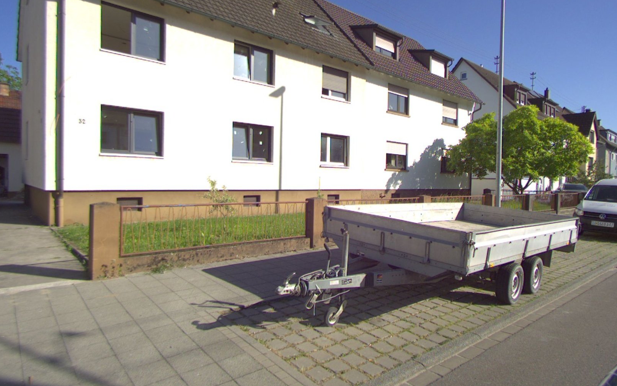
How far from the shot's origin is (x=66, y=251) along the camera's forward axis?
6.95m

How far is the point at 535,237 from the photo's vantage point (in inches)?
191

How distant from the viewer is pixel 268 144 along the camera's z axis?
14.1 metres

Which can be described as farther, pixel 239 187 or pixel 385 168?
pixel 385 168

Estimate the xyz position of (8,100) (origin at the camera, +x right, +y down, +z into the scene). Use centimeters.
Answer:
(-1605, -476, 2064)

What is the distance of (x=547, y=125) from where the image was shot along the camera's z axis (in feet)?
57.5

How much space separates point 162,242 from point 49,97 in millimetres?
5463

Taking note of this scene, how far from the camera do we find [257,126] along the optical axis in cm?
1368

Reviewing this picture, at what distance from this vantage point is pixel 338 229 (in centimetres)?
509

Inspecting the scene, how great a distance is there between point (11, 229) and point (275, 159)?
781cm

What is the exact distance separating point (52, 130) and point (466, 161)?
58.5ft

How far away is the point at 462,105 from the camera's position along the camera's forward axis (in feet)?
74.0

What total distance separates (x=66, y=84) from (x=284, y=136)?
6902 millimetres

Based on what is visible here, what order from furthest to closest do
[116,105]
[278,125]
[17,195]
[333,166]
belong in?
[17,195], [333,166], [278,125], [116,105]

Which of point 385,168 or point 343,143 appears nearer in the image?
point 343,143

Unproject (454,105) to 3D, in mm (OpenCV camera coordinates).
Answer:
(8697, -5006, 22217)

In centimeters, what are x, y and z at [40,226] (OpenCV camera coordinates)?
(-671, 79, 970)

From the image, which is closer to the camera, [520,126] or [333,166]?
[333,166]

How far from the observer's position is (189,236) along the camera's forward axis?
7.62 meters

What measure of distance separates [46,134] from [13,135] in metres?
13.1

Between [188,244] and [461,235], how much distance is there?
4.29 m

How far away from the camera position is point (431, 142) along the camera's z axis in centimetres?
2054

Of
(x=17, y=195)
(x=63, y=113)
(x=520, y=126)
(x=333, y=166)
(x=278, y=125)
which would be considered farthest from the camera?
(x=17, y=195)
